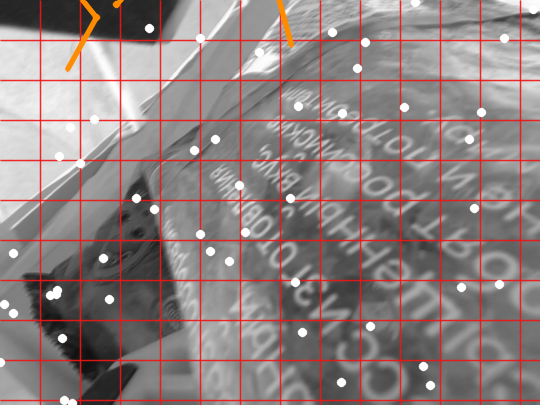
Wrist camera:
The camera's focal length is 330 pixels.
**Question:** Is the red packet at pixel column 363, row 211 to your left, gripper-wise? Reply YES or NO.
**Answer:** NO

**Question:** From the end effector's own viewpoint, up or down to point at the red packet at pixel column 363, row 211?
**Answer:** up

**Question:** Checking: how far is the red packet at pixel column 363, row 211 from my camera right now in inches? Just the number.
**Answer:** 2.4

